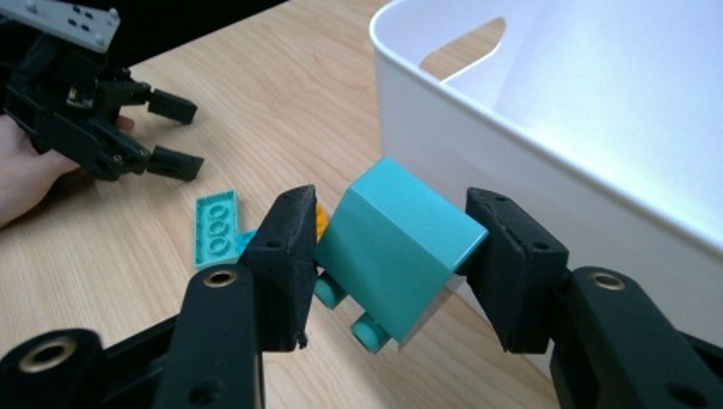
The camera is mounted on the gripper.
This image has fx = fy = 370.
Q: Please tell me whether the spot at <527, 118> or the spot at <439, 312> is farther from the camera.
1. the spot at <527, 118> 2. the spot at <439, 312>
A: 1.
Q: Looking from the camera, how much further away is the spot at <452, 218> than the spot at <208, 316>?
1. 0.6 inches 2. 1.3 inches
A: 2.
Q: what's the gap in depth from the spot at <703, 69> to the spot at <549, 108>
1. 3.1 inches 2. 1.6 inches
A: 1.
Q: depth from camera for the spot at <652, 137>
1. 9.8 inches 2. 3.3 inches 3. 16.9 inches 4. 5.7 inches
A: 1.
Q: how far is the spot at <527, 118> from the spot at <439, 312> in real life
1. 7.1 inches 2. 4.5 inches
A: 1.
